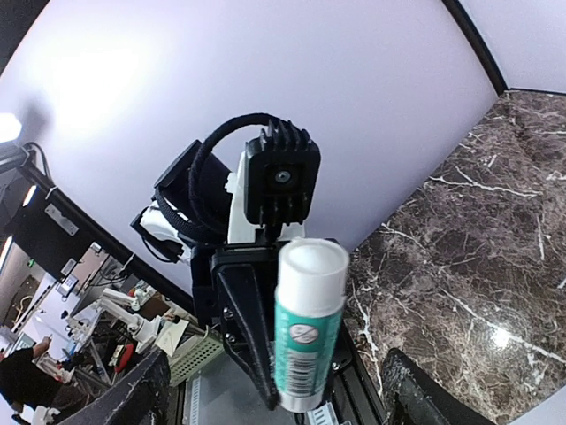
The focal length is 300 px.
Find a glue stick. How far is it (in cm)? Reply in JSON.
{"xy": [313, 265], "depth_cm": 9.0}
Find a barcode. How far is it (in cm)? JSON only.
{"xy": [302, 363], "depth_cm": 10.3}
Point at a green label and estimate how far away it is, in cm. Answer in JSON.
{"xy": [305, 340], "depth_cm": 9.8}
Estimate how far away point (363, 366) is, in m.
0.452
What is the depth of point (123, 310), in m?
1.158
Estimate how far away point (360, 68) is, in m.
0.589
